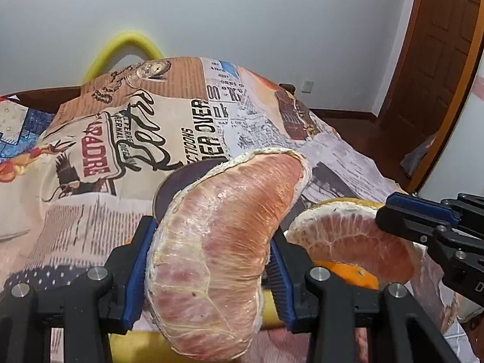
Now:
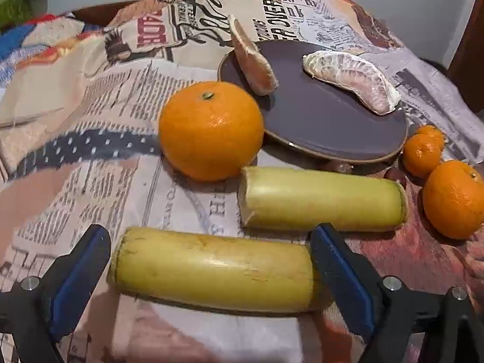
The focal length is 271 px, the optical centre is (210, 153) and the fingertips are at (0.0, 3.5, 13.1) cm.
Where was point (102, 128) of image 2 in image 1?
[71, 264]
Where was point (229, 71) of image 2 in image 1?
[163, 197]
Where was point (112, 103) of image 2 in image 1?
[74, 239]
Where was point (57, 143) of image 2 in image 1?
[38, 274]
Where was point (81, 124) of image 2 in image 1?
[54, 259]
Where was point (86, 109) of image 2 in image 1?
[53, 243]
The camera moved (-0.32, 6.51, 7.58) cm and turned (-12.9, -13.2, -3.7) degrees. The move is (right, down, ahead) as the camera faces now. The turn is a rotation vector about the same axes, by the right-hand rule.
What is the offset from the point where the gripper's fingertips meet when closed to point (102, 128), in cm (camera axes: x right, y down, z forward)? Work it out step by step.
Match in image 1: (71, 264)
Lens distortion: too large to triangulate
Depth by eye ≈ 19.5 cm
Right of the camera ≈ -8.3 cm
Down from the camera ≈ -2.0 cm
Offset = (right, down, depth) − fingertips = (-8.3, -2.0, 19.5) − (0.0, 3.5, 13.1) = (-8.3, -5.5, 6.4) cm
Between the fingers? no
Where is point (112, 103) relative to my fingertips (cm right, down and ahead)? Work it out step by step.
Match in image 1: (74, 239)
Lens distortion: too large to triangulate
Depth by eye ≈ 21.7 cm
Right of the camera ≈ -8.4 cm
Down from the camera ≈ -4.3 cm
Offset = (right, down, depth) − fingertips = (-8.4, -4.3, 21.7) − (0.0, 3.5, 13.1) = (-8.4, -7.8, 8.6) cm
Between the fingers? no
